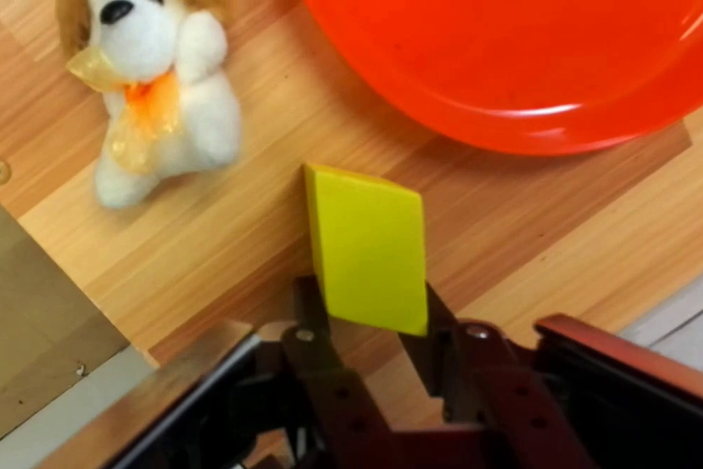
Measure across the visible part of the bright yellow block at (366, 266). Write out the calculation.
True size ≈ 4.2 cm
Edge pixels: (363, 175), (369, 326)
Size in the image = √((369 - 363)² + (326 - 175)²) = 151 px
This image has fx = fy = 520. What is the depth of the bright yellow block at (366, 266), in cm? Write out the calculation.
Distance = focal length × true size / size in the image = 520 × 4.2 / 151 = 14.5 cm
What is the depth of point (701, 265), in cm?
19.7
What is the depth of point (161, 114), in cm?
12.7
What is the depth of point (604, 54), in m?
0.162
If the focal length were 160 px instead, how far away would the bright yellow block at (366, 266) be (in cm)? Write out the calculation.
Distance = focal length × true size / size in the image = 160 × 4.2 / 151 = 4.5 cm
